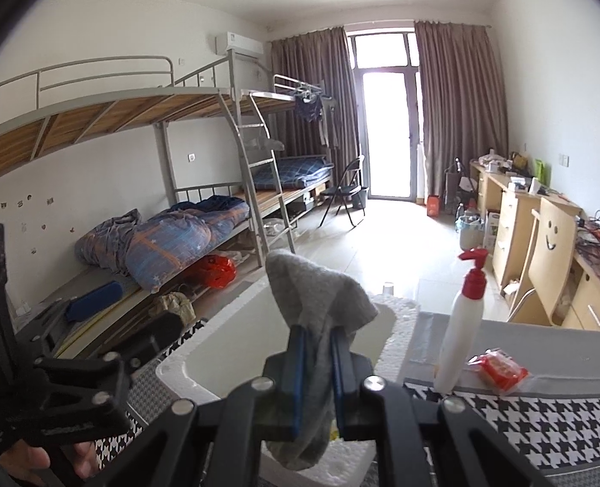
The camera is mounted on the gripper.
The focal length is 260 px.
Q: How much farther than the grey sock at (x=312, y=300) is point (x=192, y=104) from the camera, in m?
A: 1.62 meters
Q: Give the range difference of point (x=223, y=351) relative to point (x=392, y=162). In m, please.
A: -3.29 meters
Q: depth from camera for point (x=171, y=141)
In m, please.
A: 2.31 meters
